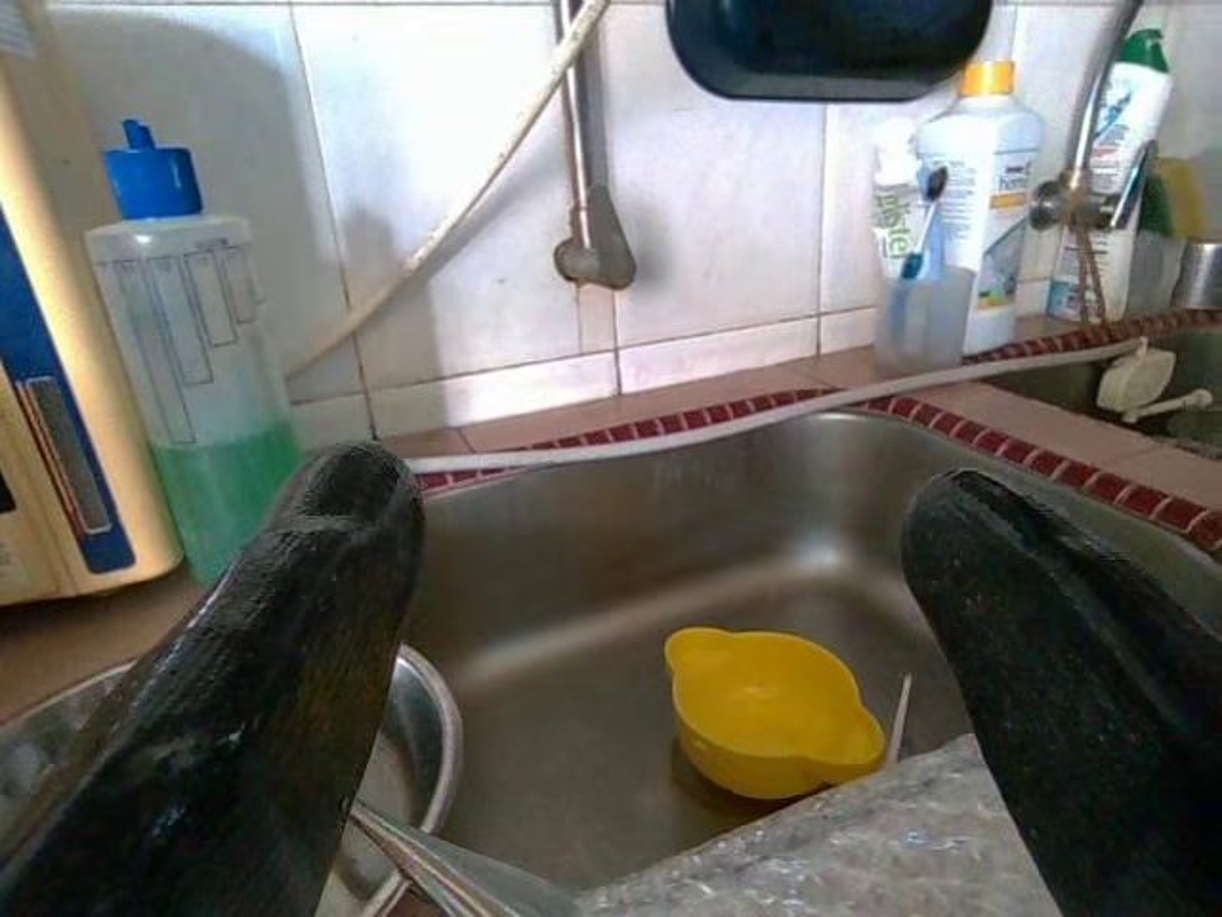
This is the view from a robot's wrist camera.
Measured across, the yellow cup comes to 10.5 centimetres.
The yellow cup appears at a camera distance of 44.9 centimetres.
